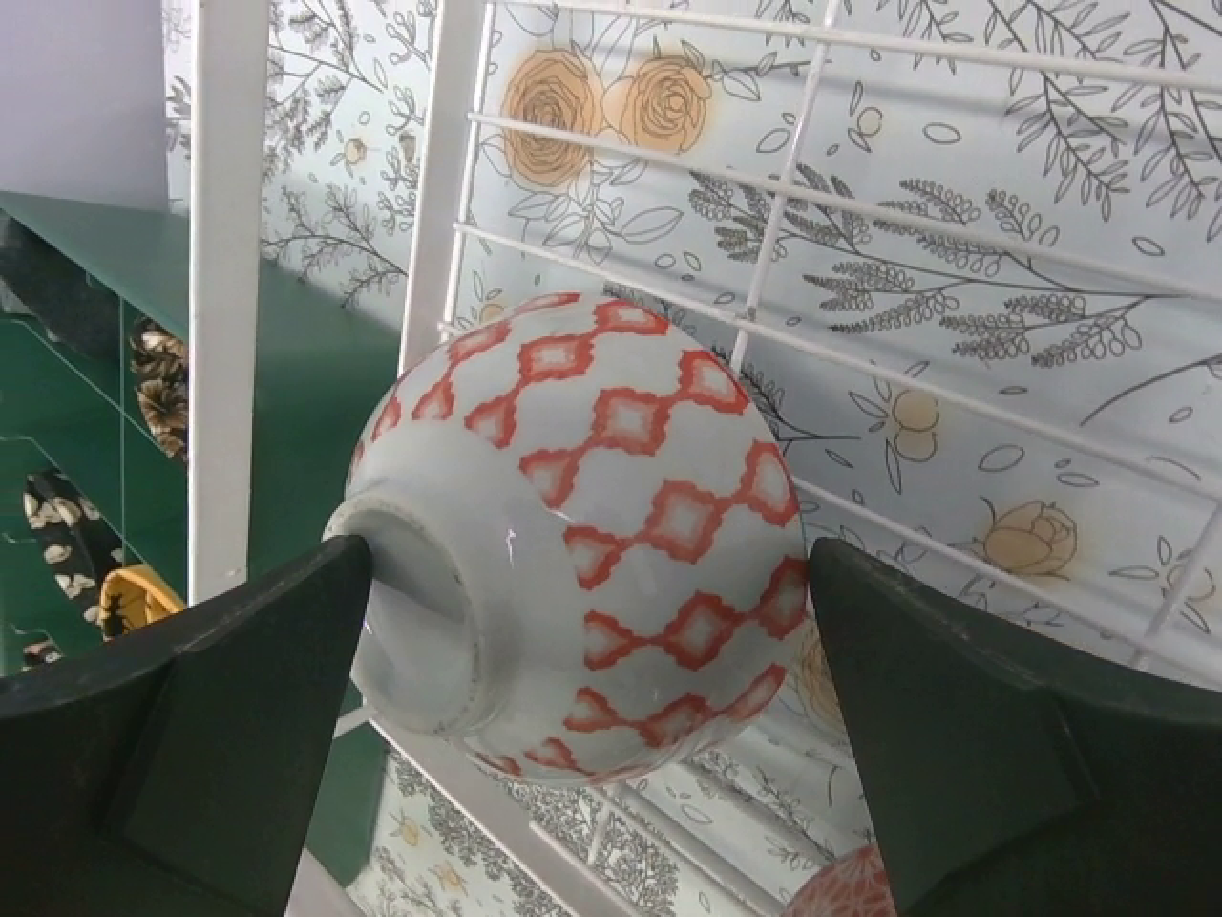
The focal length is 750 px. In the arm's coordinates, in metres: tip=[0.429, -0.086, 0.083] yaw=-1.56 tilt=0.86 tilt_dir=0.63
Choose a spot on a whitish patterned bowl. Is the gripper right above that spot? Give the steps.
Whitish patterned bowl: at (569, 497)
Where the gripper would land: (589, 556)
Error right in the image: about 0.009 m (measured parallel to the ground, though from here the point appears left of the landing spot)
Error up in the image: about 0.018 m
Image right, in the arm's axes = (cos(yaw), sin(yaw)) = (cos(-1.56), sin(-1.56)) = (0.011, -1.000)
Image up, in the arm's axes = (-sin(yaw), cos(yaw)) = (1.000, 0.011)
Move = error right * image right + error up * image up = 0.009 * (0.011, -1.000) + 0.018 * (1.000, 0.011) = (0.018, -0.009) m
Goal = tip + move = (0.429, -0.086) + (0.018, -0.009) = (0.447, -0.095) m
Distance to move = sqrt(0.018^2 + (-0.009)^2) = 0.02012 m
Lined up (within 0.02 m)? 0.02012 >= 0.02, so no
